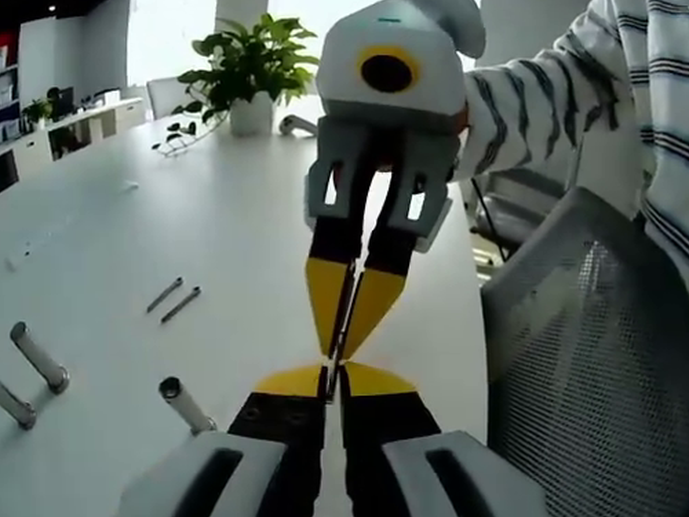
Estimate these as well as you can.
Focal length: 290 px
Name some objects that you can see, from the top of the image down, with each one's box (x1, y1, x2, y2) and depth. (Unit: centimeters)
green potted plant: [168, 14, 318, 139]; 66.7 cm
gray mesh chair: [146, 79, 192, 120]; 131.0 cm
metal cylinder: [158, 376, 216, 436]; 11.7 cm

